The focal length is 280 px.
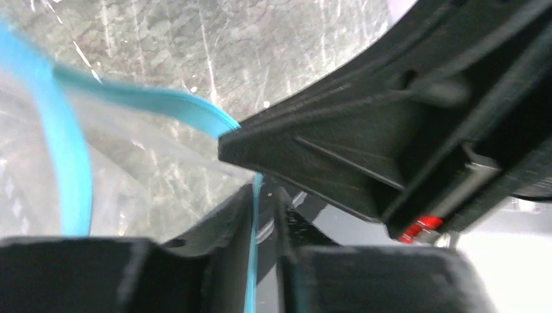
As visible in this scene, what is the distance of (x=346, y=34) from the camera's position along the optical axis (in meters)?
0.52

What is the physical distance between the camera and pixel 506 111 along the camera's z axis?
86 mm

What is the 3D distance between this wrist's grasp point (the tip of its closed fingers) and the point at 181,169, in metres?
0.20

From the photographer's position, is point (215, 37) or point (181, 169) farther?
point (215, 37)

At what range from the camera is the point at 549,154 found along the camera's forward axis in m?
0.08

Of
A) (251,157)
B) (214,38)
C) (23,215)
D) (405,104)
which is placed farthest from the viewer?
(214,38)

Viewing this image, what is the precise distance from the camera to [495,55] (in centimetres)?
8.1

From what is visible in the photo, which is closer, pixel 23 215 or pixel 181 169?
pixel 23 215

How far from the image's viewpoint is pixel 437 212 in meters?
0.11

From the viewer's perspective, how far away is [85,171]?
260 mm

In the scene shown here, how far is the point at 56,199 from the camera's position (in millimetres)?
247

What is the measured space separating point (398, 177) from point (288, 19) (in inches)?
15.01

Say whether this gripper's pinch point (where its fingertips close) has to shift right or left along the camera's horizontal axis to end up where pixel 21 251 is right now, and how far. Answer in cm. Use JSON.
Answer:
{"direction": "left", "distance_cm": 2.4}

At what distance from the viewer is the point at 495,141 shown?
0.09 meters

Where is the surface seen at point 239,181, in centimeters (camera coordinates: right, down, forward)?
(-4.7, 3.0, 36.6)

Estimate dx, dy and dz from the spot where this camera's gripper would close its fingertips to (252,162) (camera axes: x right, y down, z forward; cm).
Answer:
(-0.4, -1.6, -2.3)

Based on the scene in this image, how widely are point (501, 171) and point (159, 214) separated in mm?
295

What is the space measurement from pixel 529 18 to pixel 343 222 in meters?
0.45

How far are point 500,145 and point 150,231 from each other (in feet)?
0.99

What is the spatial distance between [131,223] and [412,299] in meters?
0.30

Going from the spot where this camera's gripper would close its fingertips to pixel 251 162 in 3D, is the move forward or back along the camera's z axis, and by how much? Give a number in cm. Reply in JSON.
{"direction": "back", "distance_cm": 2.3}

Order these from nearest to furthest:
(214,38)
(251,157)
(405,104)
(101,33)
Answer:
(405,104), (251,157), (101,33), (214,38)

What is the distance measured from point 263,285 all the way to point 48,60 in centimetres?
34.6

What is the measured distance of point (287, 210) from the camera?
105 mm

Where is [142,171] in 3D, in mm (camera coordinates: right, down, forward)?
(-139, 14, 292)

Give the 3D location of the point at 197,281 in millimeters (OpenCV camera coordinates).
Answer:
(-14, 22, 50)

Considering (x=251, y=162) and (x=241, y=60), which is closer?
(x=251, y=162)
